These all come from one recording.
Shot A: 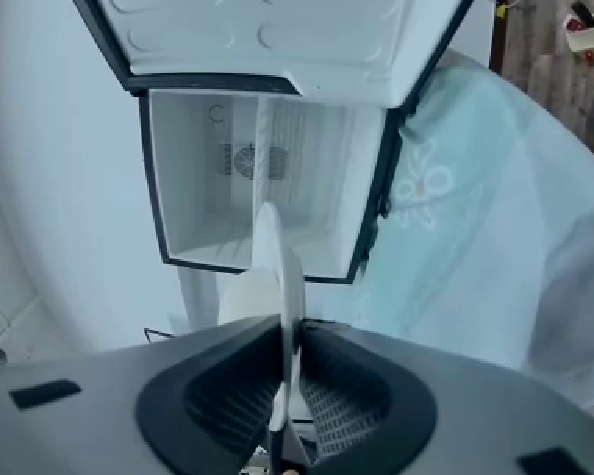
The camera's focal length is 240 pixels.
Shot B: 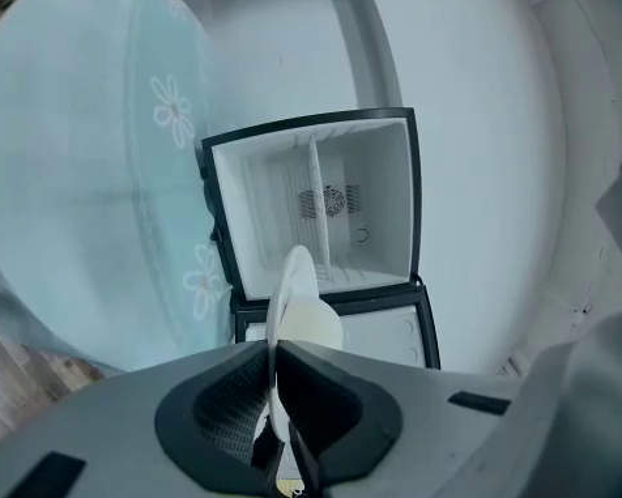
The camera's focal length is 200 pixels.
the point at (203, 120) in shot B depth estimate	388 mm.
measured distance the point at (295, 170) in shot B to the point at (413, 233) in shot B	364 mm.
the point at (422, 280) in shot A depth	306 mm.
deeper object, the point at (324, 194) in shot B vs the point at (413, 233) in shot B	The point at (324, 194) in shot B.
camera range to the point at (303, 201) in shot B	600 mm.
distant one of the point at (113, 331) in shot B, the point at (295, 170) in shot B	The point at (295, 170) in shot B.
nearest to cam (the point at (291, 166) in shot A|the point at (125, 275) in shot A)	The point at (291, 166) in shot A.
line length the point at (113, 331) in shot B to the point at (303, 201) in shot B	551 mm.
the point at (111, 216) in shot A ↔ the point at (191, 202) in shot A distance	781 mm.
